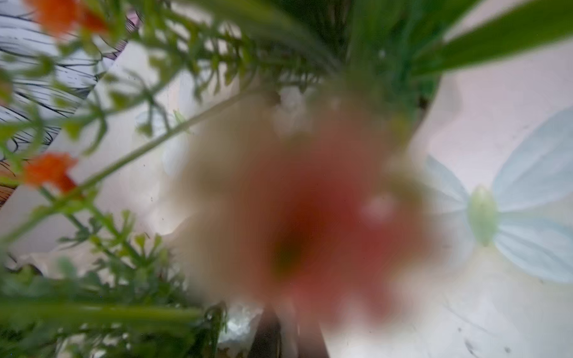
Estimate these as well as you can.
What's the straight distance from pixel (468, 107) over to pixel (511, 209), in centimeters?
~6.0 centimeters
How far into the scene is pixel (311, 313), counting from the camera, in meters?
~0.152 meters
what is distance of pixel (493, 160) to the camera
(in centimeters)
~12.3 centimeters
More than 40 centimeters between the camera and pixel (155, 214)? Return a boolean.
False
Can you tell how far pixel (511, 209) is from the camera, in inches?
~4.7 inches
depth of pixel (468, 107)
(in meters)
~0.129 meters
